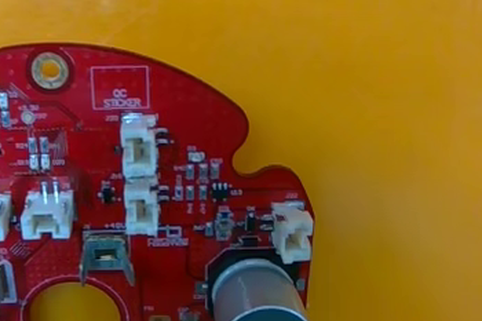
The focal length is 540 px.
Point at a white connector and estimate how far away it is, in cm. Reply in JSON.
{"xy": [291, 234], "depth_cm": 10.0}
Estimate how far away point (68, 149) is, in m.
0.094
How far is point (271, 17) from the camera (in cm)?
10.2
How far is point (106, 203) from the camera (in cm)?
9.8
